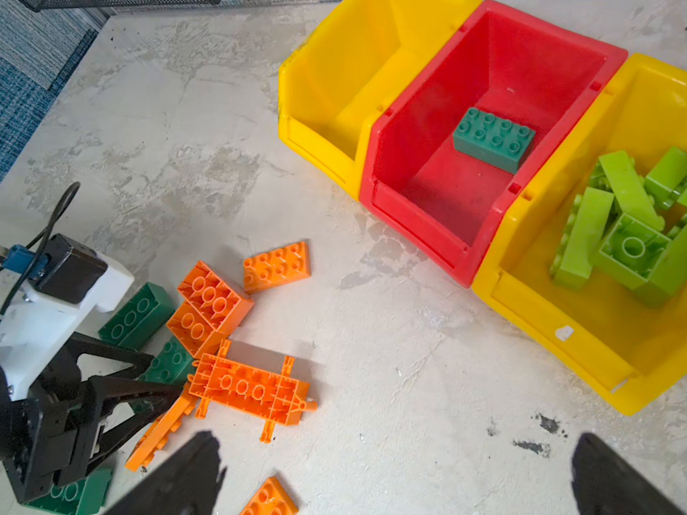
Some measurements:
To keep the red container near x=498, y=52 in view, which half of the photo should you cover, the right or left?
Left.
Which vertical edge of the frame is not the closest one to the yellow container near x=610, y=330, right or left?
Left.
If you guide a person facing the camera toward the red container near x=498, y=52 by clock directions, with 12 straight ahead, is it closer to 9 o'clock or 3 o'clock?
9 o'clock.
